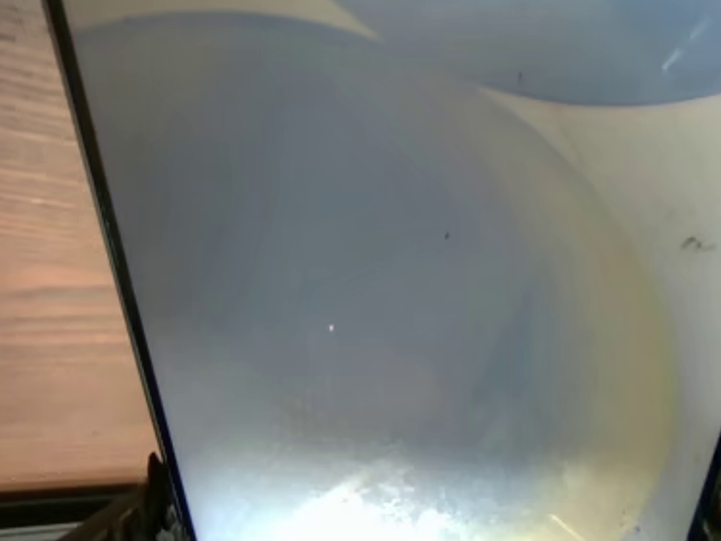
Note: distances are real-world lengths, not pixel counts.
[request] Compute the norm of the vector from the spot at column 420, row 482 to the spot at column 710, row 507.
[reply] around 40 mm
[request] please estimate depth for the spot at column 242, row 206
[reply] around 68 mm
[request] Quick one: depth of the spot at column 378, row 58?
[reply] around 59 mm
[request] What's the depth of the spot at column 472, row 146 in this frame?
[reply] around 61 mm
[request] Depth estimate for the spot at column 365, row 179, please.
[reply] around 64 mm
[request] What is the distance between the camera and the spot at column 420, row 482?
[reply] around 81 mm
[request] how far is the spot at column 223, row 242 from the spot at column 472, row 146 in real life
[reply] around 29 mm
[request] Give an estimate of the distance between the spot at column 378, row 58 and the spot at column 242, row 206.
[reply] around 21 mm
